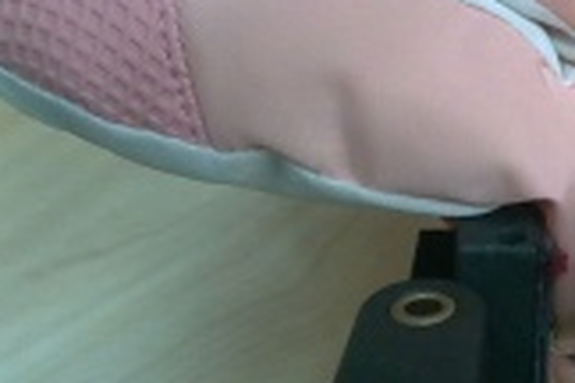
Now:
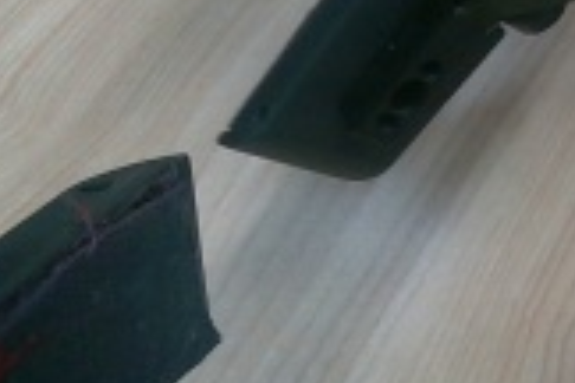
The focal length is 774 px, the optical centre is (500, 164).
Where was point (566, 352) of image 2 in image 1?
out of view
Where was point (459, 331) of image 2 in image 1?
out of view
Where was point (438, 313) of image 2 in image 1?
out of view
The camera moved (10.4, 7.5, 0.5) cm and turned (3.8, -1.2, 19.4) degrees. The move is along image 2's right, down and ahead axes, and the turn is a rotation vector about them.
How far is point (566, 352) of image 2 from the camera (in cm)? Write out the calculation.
Same point in image 1: out of view, so can't triangulate
Estimated depth ≈ 17.6 cm
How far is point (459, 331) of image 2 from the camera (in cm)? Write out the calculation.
Same point in image 1: out of view, so can't triangulate
Estimated depth ≈ 17.8 cm
